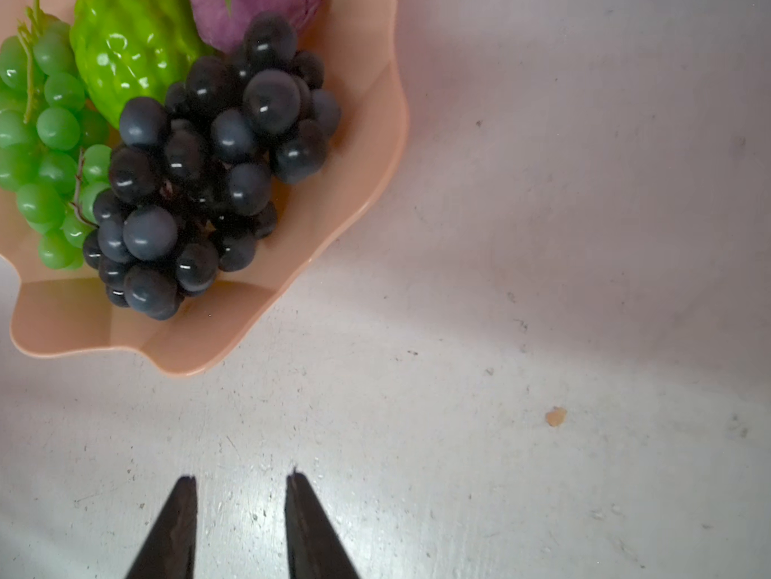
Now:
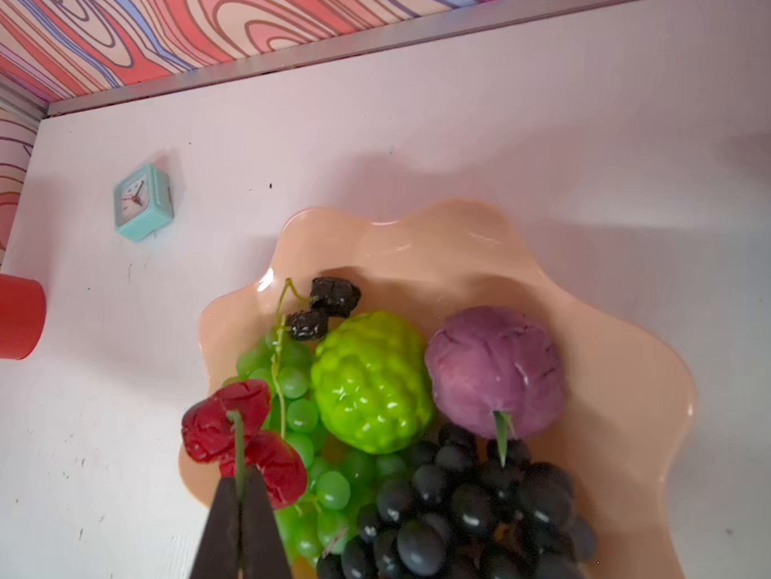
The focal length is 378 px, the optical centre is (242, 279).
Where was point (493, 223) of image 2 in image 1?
out of view
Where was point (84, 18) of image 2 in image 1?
out of view
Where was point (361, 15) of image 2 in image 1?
out of view
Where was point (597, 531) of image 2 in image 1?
[345, 111]
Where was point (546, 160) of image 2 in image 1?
out of view
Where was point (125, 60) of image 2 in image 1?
out of view
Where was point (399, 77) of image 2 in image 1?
out of view
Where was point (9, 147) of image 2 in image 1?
out of view
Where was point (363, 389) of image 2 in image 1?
[108, 15]
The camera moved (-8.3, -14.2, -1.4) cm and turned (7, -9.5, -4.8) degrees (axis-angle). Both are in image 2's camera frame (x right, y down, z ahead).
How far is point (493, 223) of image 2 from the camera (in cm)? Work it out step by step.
Same point in image 1: out of view, so can't triangulate
Depth by eye: about 18.5 cm
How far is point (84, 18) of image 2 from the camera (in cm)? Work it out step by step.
Same point in image 1: out of view, so can't triangulate
Depth by eye: about 43.2 cm
